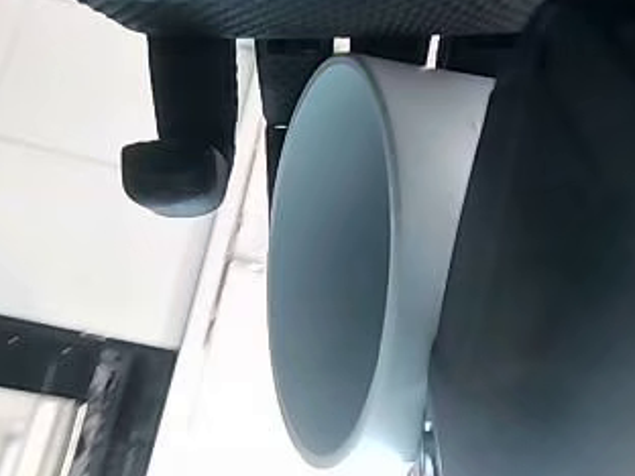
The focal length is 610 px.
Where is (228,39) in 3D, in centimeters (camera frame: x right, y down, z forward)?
(-1.8, -4.1, 12.4)

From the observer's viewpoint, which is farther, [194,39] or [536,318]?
[194,39]

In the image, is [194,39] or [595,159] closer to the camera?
[595,159]

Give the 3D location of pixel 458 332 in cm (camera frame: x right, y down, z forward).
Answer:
(1.5, 1.0, 6.5)

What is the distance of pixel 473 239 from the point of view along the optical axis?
2.37 inches

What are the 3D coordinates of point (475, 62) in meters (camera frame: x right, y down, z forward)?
(0.032, -0.035, 0.120)

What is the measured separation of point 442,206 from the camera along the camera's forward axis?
8.6cm

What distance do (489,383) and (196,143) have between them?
0.288ft

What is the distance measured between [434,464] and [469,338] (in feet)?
0.071

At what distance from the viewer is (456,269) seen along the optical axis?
0.214 ft

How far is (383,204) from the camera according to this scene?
13.5cm

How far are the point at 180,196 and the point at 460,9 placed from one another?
72 millimetres

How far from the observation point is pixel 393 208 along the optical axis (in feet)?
0.285

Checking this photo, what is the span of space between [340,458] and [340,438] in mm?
20

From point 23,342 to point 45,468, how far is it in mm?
224

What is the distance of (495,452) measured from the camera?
6.1cm

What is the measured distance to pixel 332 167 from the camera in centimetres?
13.7

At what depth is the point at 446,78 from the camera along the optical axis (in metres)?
0.104

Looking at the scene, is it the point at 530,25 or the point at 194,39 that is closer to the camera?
the point at 530,25

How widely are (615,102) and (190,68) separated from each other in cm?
9.8

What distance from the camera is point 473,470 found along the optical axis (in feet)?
0.210
